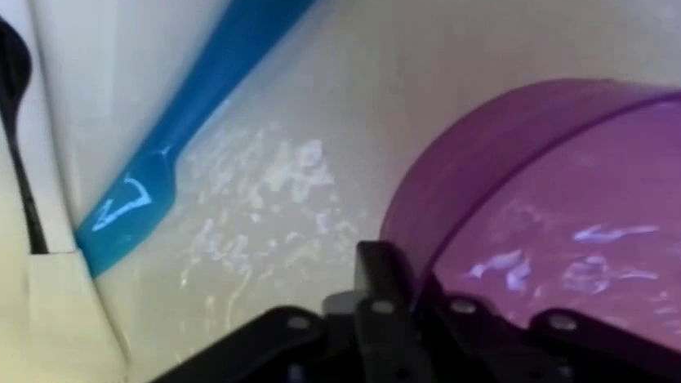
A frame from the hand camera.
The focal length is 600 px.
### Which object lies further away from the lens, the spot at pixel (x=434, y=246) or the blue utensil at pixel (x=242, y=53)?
the blue utensil at pixel (x=242, y=53)

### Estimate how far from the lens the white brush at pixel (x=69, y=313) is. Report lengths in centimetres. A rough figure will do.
roughly 22 centimetres

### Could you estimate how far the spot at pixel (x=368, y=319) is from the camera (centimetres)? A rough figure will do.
roughly 12 centimetres

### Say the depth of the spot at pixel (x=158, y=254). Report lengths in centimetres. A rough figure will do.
roughly 23 centimetres

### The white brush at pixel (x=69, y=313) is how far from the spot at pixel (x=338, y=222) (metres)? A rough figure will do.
roughly 0.11 metres

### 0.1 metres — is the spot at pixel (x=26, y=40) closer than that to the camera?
no

